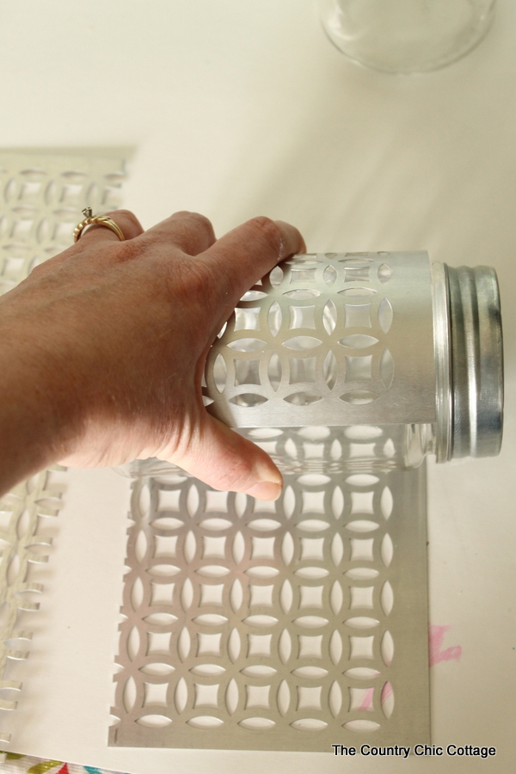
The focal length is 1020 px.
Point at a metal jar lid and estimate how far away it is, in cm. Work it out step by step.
Pixel: (467, 362)
Opposite edges: (463, 266), (470, 455)
Size in the image = √((470 − 463)² + (455 − 266)²) = 189 px
Physical size ≈ 8.0 cm
Depth = focal length × physical size ÷ size in the image = 1020 × 8.0 ÷ 189 = 43.2 cm
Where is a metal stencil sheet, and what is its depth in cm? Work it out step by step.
Pixel: (277, 611)
Opposite edges: (114, 678), (424, 556)
Size in the image = √((424 − 114)² + (678 − 556)²) = 333 px
Physical size ≈ 16.4 cm
Depth = focal length × physical size ÷ size in the image = 1020 × 16.4 ÷ 333 = 50.2 cm
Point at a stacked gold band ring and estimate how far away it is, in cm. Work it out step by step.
Pixel: (99, 221)
Opposite edges: (78, 223), (119, 227)
Size in the image = √((119 − 78)² + (227 − 223)²) = 41 px
Physical size ≈ 2.0 cm
Depth = focal length × physical size ÷ size in the image = 1020 × 2.0 ÷ 41 = 49.8 cm
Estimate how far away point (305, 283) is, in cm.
46.2
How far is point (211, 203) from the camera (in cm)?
57.8
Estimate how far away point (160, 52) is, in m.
0.619
